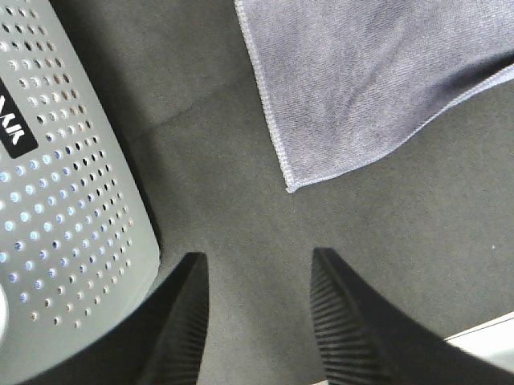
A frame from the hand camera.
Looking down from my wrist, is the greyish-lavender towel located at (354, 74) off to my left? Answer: nope
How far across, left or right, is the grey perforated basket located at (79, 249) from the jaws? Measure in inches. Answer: About 3.9 inches left.
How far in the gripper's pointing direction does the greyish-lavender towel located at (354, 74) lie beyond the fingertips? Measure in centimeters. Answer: Estimated 16.6 centimeters.
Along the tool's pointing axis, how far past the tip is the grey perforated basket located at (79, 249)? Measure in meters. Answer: 0.096 meters more.
